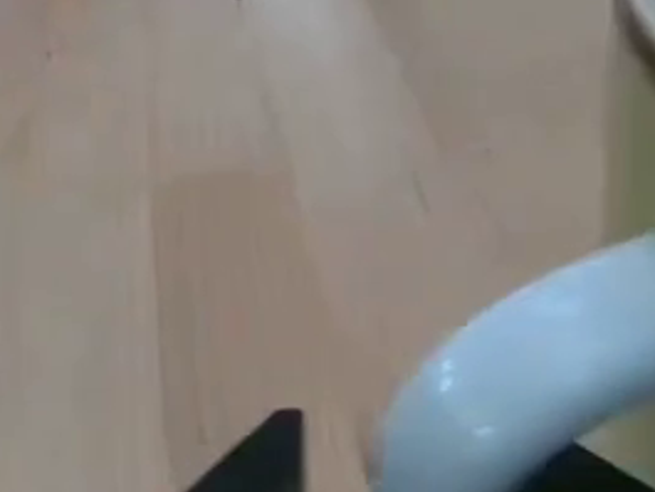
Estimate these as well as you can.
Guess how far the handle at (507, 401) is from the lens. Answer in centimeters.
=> Around 7.4 centimeters.
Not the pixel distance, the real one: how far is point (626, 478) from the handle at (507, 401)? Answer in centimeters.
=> Around 1.9 centimeters.
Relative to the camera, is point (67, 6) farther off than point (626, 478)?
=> Yes.
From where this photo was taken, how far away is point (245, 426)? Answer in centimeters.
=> Around 19.8 centimeters.
